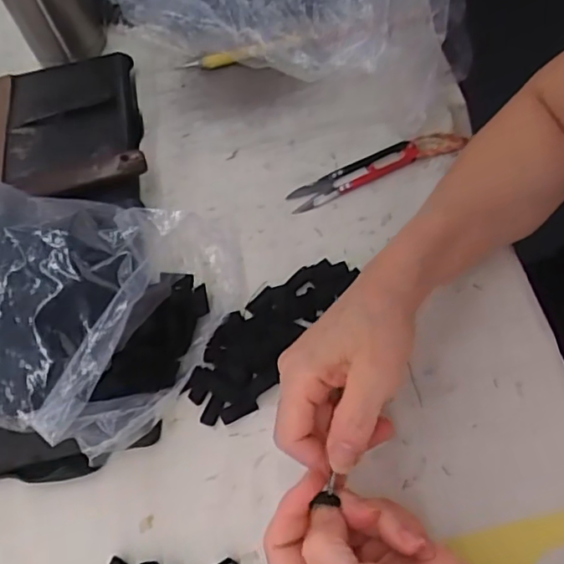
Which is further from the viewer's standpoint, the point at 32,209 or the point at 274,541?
the point at 32,209

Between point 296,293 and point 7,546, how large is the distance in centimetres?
23.7

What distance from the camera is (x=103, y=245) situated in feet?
1.150

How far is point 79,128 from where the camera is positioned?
0.479 meters

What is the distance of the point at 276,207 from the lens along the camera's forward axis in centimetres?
43.5

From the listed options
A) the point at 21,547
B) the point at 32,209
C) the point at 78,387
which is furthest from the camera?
the point at 32,209

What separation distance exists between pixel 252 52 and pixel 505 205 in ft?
0.892

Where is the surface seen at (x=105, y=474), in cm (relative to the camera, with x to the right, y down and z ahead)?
(-10.9, 12.0, 35.2)

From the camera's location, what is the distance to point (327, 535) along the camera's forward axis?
255mm

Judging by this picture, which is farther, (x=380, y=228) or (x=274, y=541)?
(x=380, y=228)

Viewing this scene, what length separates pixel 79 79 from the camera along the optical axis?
1.642 ft

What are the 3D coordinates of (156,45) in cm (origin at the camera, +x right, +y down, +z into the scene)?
(-12.4, -23.3, 56.0)

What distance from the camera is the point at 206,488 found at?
34.7cm

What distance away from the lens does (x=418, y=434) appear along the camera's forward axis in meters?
0.346

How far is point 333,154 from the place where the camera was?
453 mm

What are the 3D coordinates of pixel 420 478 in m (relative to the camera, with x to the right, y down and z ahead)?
(0.082, 0.116, 0.335)

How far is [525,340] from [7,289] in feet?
1.035

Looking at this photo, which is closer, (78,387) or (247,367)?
(78,387)

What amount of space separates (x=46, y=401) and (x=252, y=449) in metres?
0.126

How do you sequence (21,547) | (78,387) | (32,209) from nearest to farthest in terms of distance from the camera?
(78,387), (21,547), (32,209)

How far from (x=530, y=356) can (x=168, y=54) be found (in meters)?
0.417

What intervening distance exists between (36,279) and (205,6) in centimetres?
30.3

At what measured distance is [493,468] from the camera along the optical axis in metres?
0.333
